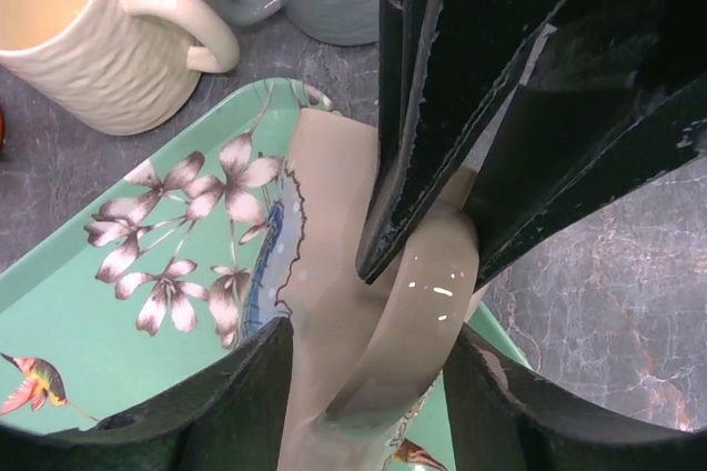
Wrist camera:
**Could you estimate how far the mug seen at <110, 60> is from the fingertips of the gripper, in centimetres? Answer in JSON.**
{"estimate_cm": 20.8}

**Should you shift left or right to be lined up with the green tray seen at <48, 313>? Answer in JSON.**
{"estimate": "left"}

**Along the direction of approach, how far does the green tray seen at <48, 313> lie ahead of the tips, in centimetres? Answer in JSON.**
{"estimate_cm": 8.8}

